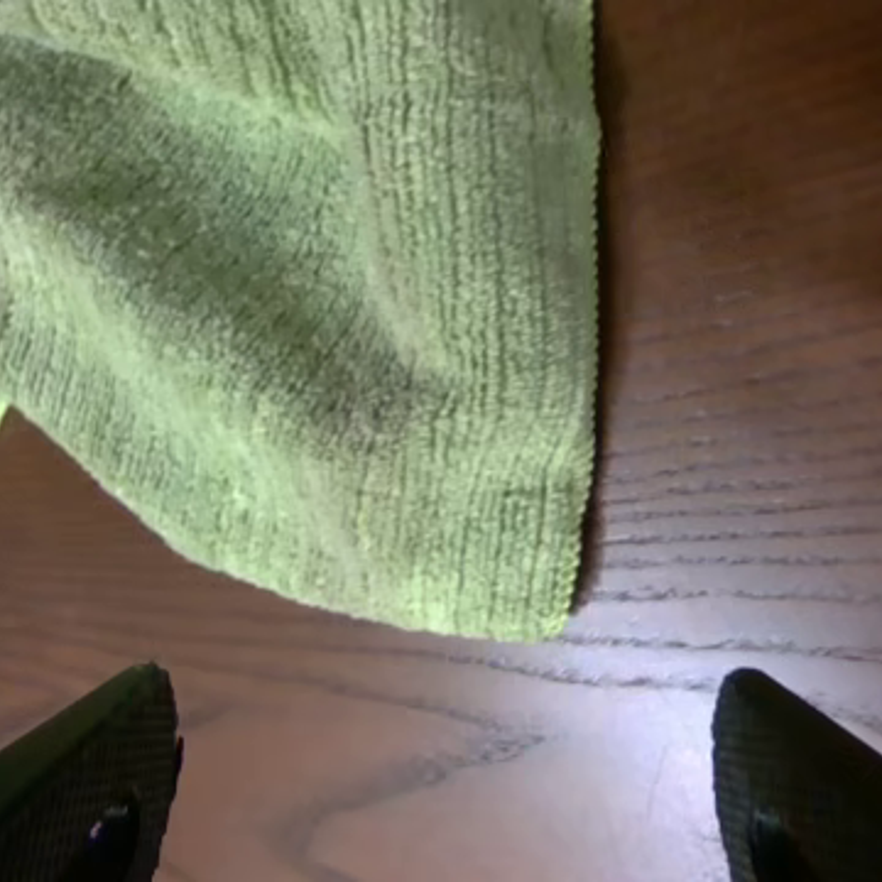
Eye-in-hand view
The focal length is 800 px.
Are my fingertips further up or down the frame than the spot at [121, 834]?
up

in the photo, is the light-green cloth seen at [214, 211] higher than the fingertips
yes

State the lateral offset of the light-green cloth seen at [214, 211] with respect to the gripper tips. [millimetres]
left: 57

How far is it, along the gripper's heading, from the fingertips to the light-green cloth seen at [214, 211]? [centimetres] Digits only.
13.0

